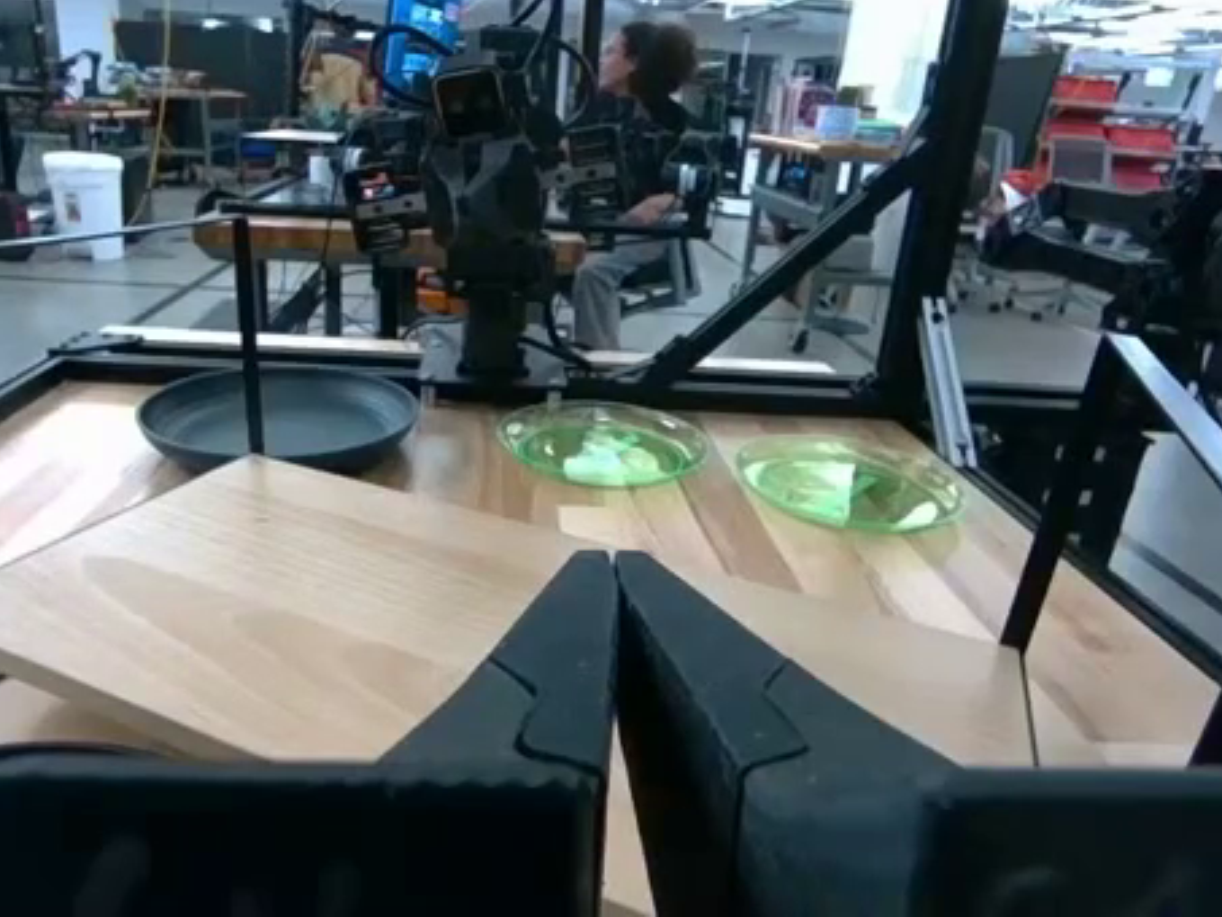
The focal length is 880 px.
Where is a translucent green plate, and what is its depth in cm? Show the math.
Pixel: (597, 443)
Edges: (503, 445), (708, 445)
Size in pixels = 708 − 503 = 205 px
Real size ≈ 16.8 cm
Depth = focal length × real size ÷ size in pixels = 880 × 16.8 ÷ 205 = 72.1 cm
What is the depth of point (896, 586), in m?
0.52
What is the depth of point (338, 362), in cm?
82.7
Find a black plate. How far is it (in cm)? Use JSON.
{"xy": [338, 416], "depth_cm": 71.0}
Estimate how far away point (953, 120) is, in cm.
72.9
